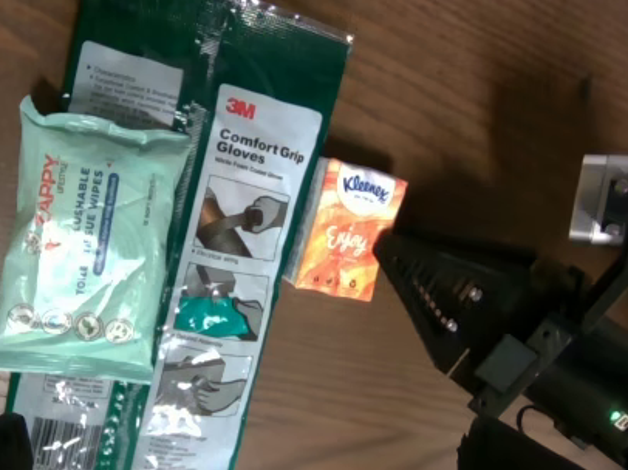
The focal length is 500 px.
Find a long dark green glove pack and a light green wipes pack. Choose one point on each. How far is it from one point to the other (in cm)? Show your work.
Long dark green glove pack: pixel (209, 65), depth ≈ 25.1 cm
Light green wipes pack: pixel (99, 170), depth ≈ 22.6 cm
Difference across the image ≈ 7.5 cm
Depth difference = 25.1 - 22.6 = 2.5 cm
Straight-line distance = √(difference across the image² + depth difference²) = √(7.5² + 2.5²) = 7.9 cm
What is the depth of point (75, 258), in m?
0.23
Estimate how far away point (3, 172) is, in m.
0.25
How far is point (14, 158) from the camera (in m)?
0.25
